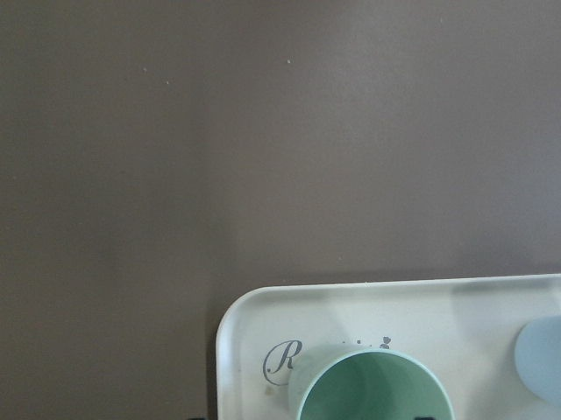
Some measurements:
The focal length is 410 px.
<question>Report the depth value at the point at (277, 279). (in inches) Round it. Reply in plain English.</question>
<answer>The point at (277, 279) has a depth from the camera of 11 inches.</answer>
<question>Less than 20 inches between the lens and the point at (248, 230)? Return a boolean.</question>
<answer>True</answer>
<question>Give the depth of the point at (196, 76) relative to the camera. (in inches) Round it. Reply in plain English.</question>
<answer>Seen from the camera, the point at (196, 76) lies at a depth of 11 inches.</answer>
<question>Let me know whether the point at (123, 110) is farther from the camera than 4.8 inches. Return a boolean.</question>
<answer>True</answer>
